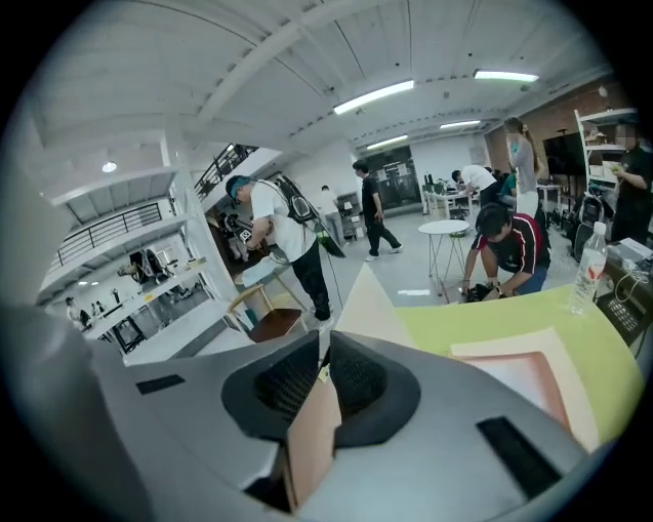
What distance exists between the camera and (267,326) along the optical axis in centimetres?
116.5

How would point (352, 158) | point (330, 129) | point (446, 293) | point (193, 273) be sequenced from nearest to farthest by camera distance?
point (193, 273), point (446, 293), point (330, 129), point (352, 158)

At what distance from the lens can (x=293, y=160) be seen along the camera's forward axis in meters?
4.082

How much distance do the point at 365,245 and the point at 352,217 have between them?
903 millimetres

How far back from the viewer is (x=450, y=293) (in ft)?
4.418

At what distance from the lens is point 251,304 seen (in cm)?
168.3

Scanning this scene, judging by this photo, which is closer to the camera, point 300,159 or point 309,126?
point 309,126

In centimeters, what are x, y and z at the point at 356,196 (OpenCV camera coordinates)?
(80.2, -173.8, 393.1)

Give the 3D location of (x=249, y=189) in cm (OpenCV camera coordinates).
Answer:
(-61.3, -57.1, 109.0)

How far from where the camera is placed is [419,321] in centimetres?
39.3

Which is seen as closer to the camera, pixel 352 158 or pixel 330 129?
pixel 330 129

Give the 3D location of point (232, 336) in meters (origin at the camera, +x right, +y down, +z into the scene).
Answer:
(-1.060, 0.861, 1.490)

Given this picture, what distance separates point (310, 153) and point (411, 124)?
9.875ft

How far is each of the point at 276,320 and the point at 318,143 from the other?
4.335 meters

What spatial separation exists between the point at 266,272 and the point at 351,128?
3.948m

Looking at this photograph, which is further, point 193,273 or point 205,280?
point 205,280

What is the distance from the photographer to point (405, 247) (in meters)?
2.779

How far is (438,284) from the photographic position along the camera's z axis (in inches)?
61.68

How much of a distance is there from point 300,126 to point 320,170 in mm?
1543

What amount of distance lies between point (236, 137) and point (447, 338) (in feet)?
10.346

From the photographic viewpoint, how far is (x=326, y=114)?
7.470ft

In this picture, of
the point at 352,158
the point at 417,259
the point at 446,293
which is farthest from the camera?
the point at 352,158

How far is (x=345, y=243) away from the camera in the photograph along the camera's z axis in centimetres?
415.4
